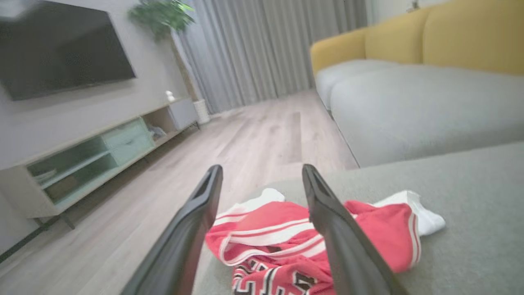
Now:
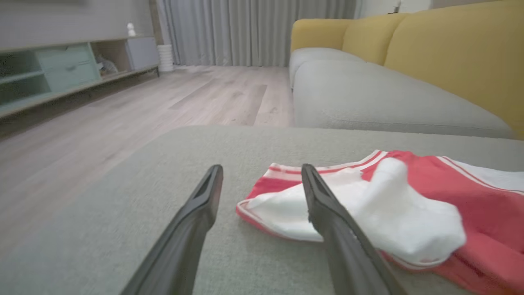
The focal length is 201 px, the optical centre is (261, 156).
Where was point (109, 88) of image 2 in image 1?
[161, 150]
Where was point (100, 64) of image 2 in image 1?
[152, 132]
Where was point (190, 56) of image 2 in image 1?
[221, 103]
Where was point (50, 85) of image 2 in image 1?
[116, 161]
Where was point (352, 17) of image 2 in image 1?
[366, 23]
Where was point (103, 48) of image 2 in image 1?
[151, 117]
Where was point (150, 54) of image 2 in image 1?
[189, 112]
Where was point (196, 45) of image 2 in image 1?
[224, 93]
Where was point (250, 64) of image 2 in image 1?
[277, 96]
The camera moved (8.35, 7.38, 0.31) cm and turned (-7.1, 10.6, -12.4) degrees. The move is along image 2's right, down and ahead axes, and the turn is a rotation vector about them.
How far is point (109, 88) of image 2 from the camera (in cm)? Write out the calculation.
In image 1: (161, 150)
Lens distortion: small
Without the rotation = (161, 150) rotated by (7.1, -10.6, 12.4) degrees = (114, 94)
Disparity in y = 94 - 88 = 6 px, too small to triangulate
Estimated depth ≈ 216.9 cm
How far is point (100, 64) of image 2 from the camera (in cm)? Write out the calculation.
In image 1: (152, 132)
Lens distortion: too large to triangulate
Estimated depth ≈ 191.8 cm
